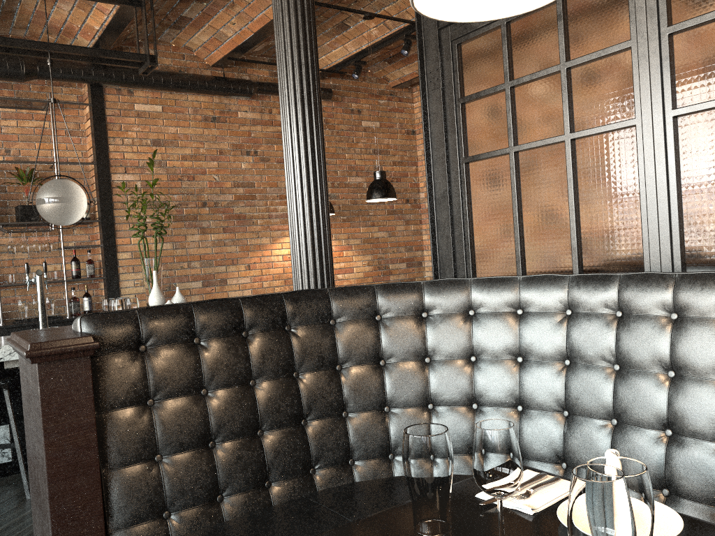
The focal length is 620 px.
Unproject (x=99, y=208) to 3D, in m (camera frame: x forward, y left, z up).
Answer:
(6.16, 2.56, 0.59)

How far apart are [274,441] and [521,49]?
2026 millimetres

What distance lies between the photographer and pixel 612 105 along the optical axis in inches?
98.0

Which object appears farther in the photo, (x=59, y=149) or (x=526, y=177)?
(x=59, y=149)

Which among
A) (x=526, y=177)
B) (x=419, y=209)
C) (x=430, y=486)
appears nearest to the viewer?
(x=430, y=486)

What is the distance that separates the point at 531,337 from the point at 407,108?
21.9ft

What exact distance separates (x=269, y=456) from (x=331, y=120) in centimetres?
610

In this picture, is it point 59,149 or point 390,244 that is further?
point 390,244

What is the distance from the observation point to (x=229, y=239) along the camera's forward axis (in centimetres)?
693

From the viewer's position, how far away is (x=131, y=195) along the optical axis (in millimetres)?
6335

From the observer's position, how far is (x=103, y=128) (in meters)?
6.16

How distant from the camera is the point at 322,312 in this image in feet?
7.73

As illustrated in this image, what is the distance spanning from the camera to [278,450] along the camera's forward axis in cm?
216

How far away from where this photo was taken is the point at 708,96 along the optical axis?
218cm

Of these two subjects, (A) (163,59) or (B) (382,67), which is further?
(B) (382,67)

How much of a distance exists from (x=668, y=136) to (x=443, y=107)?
1217 millimetres

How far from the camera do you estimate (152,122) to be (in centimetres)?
645

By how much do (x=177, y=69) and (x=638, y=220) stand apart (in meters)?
5.51

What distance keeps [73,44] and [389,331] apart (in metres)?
5.32

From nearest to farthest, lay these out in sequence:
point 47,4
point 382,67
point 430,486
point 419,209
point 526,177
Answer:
point 430,486 → point 526,177 → point 47,4 → point 382,67 → point 419,209

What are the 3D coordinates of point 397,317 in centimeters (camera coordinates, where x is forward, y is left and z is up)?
(240, -16, -19)

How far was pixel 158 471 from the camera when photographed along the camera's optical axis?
193cm

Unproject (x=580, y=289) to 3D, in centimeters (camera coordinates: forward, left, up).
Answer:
(213, -77, -7)
